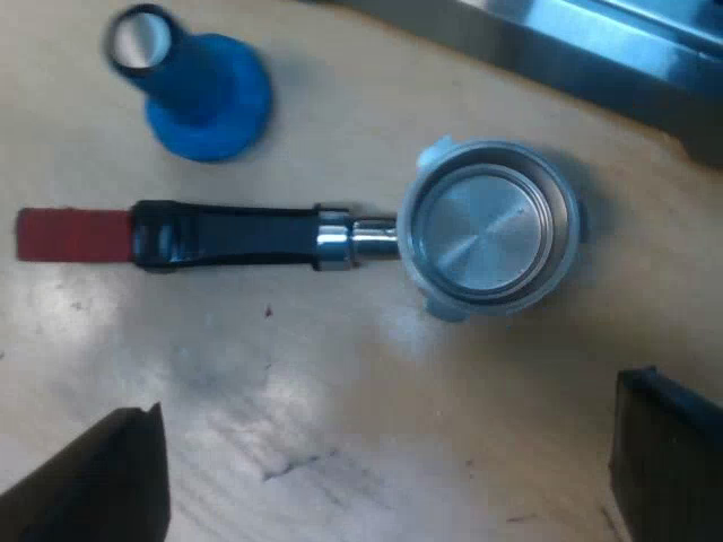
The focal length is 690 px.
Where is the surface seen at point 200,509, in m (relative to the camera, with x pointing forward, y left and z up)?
(0.271, 0.067, -0.089)

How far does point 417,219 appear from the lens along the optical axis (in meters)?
0.23

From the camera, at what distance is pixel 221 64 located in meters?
0.25

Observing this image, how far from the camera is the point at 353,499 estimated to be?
26.3 cm

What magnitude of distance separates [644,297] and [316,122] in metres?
0.14

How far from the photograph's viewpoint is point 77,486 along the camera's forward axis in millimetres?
81

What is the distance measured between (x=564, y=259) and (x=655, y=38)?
70 millimetres

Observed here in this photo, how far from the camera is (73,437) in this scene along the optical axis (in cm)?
28.0

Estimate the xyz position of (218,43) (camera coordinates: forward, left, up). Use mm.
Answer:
(267, 59, 92)

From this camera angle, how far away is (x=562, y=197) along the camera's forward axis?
0.23 m

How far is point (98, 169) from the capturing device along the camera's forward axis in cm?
28.4

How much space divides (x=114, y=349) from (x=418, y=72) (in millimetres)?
163

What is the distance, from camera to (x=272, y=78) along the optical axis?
27.6 cm

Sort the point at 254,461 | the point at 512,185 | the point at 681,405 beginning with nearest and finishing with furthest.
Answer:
the point at 681,405
the point at 512,185
the point at 254,461

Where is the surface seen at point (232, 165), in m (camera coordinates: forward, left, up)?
(0.276, 0.056, 0.047)

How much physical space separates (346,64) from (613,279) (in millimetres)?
131

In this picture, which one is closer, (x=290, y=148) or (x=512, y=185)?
(x=512, y=185)

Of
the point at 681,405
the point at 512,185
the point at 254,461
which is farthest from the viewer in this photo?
the point at 254,461

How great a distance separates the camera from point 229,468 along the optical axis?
0.887 ft

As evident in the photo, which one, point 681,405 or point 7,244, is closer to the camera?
point 681,405

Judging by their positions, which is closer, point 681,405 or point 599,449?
point 681,405

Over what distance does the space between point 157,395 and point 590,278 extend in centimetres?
17.3

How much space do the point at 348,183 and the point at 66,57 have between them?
13.2 centimetres
